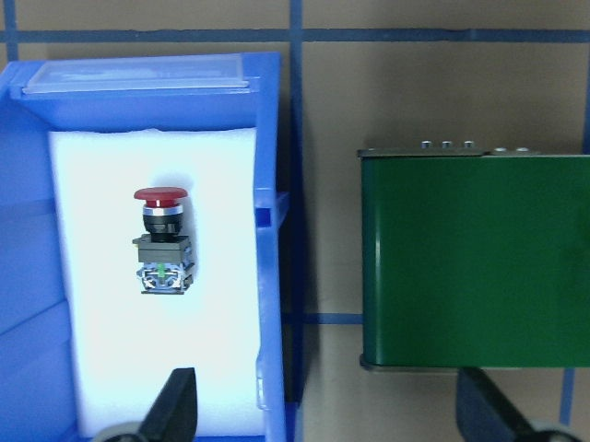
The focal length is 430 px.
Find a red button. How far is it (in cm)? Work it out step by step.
Pixel: (159, 197)
Endpoints: (135, 197), (182, 197)
Span in the image = 182 - 135 = 47 px
Actual span ≈ 3.3 cm
Depth = focal length * actual span / span in the image = 430 * 3.3 / 47 = 30.2 cm
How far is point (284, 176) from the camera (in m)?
0.361
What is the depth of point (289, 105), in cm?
35.3
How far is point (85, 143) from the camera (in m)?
0.334
